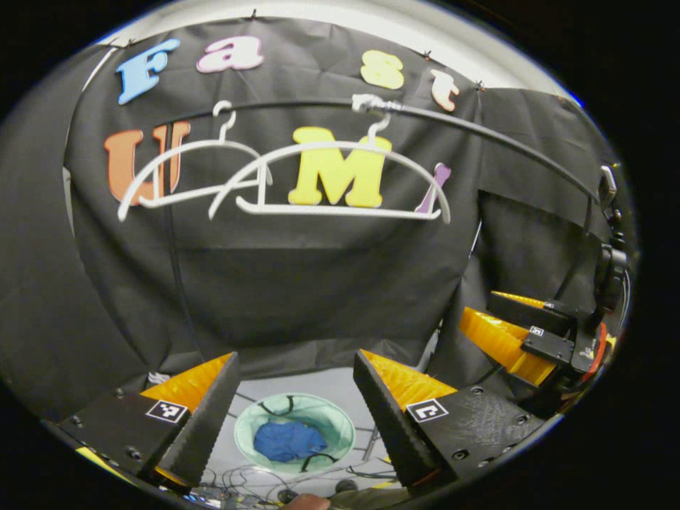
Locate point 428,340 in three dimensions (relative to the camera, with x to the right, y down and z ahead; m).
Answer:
(0.532, 0.543, 1.155)

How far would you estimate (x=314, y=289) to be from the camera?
865mm

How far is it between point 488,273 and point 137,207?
139.6cm

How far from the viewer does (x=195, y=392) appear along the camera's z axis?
0.07m

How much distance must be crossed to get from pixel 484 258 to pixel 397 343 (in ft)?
2.16

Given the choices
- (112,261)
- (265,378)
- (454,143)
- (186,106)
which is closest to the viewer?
(186,106)

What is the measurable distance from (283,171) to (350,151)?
232 mm

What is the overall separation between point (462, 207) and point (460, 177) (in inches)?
5.89

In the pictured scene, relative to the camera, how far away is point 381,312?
3.320ft

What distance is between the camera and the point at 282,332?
36.22 inches

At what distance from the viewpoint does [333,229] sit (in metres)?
0.78

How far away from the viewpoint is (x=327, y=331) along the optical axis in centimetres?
101.0

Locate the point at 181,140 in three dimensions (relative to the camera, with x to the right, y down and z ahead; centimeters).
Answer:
(-43.8, -39.1, 45.8)

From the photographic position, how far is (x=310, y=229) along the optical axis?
0.75 metres

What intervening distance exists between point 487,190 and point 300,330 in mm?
1046

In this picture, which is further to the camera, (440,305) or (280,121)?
(440,305)

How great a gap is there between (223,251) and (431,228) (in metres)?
0.80

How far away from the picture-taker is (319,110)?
0.57m

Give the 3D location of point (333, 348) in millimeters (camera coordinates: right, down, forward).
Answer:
(-16, 544, 1073)

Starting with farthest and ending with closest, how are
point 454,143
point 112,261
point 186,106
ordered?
point 454,143, point 112,261, point 186,106

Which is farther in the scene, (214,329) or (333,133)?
(214,329)

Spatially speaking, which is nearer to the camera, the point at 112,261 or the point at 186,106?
the point at 186,106

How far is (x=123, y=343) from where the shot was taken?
0.54 metres
